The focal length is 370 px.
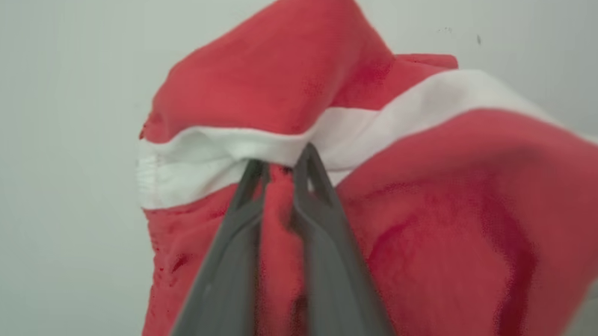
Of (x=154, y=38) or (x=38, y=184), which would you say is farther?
(x=38, y=184)

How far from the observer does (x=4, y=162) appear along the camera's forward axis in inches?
15.81

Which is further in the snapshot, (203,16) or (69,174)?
(69,174)

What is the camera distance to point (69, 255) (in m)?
0.46

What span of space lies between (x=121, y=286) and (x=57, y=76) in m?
0.29

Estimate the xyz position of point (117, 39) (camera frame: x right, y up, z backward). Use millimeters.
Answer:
(-185, 132, -349)

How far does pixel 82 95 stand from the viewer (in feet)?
1.22

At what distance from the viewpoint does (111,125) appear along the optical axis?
0.39 m

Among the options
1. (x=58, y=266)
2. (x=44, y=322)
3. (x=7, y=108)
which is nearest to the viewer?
(x=7, y=108)

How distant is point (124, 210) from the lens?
0.43 m

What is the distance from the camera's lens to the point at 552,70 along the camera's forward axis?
14.58 inches

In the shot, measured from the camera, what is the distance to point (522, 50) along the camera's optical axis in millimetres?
361

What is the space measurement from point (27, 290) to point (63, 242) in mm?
113

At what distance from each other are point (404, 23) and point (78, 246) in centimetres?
46.8

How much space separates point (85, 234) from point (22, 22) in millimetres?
257

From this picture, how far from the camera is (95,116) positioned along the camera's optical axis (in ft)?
1.25

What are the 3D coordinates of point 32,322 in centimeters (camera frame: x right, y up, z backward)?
(-39.1, -22.8, -51.1)
